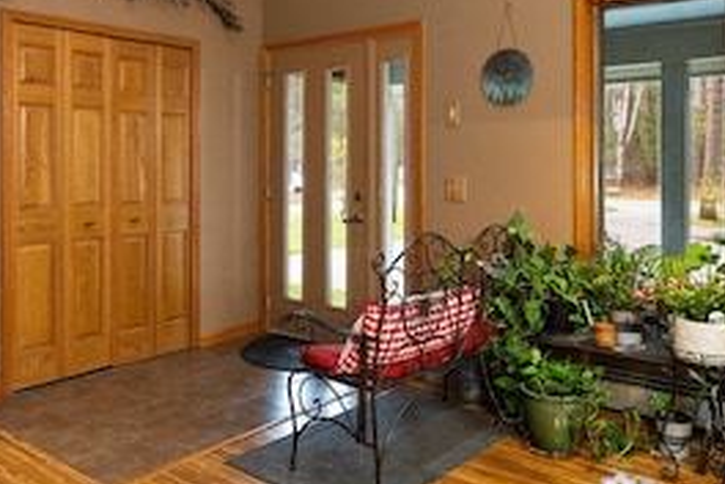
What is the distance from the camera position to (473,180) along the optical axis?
13.3ft

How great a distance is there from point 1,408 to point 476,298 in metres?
2.47

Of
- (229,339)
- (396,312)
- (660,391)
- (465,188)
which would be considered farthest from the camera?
(229,339)

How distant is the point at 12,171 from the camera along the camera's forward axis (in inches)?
152

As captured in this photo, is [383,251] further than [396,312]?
Yes

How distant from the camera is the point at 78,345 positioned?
4.29 metres

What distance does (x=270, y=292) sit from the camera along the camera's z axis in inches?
206

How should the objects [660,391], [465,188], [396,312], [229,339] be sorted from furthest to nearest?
[229,339], [465,188], [660,391], [396,312]

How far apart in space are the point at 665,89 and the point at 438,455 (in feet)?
6.74

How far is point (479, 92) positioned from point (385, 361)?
1.79 metres

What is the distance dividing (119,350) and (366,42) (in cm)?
243

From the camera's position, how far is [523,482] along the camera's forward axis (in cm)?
296

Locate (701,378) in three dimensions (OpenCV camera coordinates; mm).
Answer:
(1373, 534, 2954)

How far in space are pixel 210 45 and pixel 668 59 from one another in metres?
2.88

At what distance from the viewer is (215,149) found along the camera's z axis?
4.88 m

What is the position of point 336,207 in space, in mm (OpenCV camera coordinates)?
(-167, -248, 4769)

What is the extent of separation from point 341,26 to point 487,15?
1.08 metres

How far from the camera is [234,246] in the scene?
5088 millimetres

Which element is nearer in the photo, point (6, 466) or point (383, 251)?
point (6, 466)

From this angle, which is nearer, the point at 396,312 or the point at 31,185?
the point at 396,312

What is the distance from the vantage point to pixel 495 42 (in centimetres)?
389

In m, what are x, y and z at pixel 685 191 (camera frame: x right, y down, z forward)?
(1.58, -0.26, 3.49)

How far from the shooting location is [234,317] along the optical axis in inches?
202
